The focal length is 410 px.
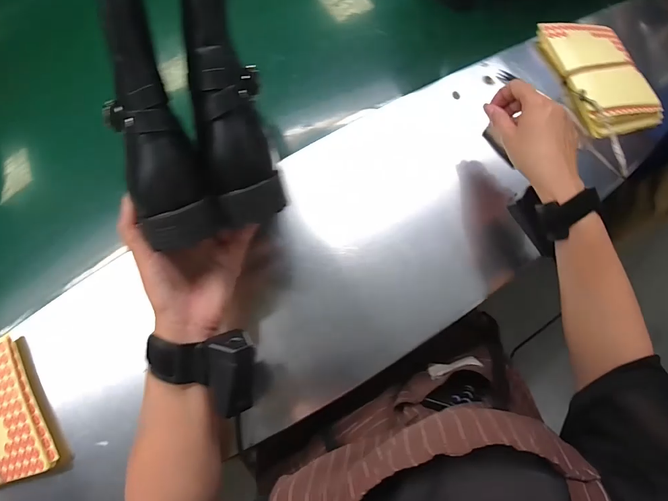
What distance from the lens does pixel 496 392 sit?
431 millimetres

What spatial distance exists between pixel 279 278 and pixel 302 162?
0.614 m

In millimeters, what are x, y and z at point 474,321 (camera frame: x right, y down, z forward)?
(209, 106, 583)

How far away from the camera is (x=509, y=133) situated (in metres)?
0.353

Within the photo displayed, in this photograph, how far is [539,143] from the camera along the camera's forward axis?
32.7cm

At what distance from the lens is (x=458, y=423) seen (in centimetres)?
24.9

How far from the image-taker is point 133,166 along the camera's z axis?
0.269m

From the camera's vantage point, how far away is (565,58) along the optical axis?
18.99 inches

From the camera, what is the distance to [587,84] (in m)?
0.459

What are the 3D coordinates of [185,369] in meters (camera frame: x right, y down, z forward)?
(-0.116, 0.095, 0.302)

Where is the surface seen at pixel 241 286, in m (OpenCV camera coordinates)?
(-0.099, 0.039, 0.435)

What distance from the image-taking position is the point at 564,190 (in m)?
0.316

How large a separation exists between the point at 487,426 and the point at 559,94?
47.2 cm

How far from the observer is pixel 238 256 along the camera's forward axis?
1.143 ft

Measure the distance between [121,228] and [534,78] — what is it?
1.763 feet

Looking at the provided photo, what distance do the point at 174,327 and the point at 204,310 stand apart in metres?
0.028

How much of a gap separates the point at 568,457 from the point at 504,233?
0.958 ft
